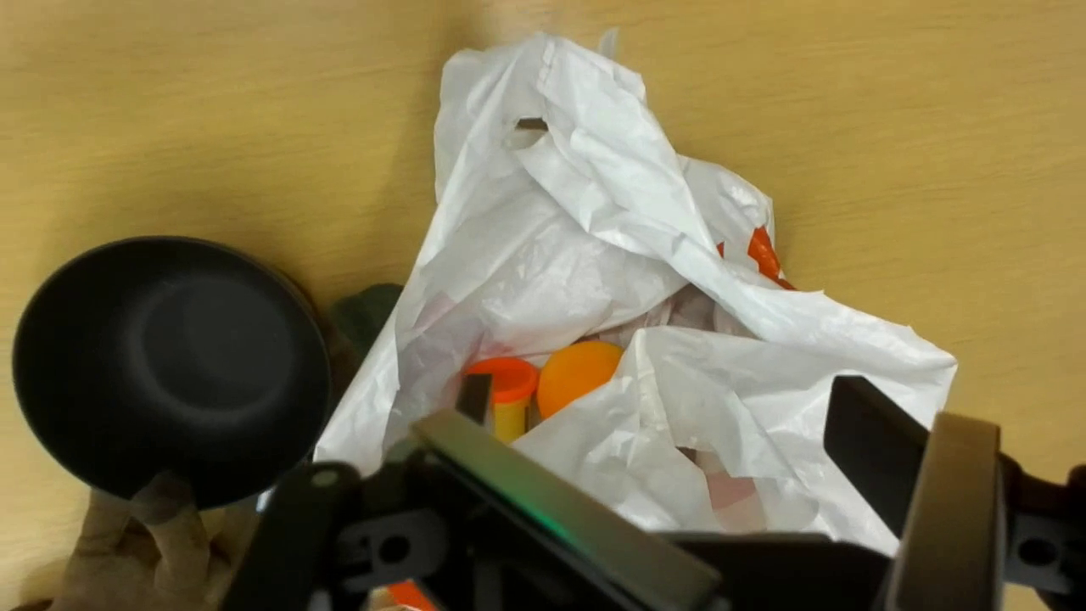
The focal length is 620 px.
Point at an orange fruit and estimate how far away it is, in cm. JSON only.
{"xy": [579, 370], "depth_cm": 42.2}
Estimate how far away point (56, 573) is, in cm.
45.4
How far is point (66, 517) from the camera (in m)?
0.44
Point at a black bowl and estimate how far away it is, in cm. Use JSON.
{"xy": [171, 366], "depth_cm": 42.3}
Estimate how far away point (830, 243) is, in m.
0.47
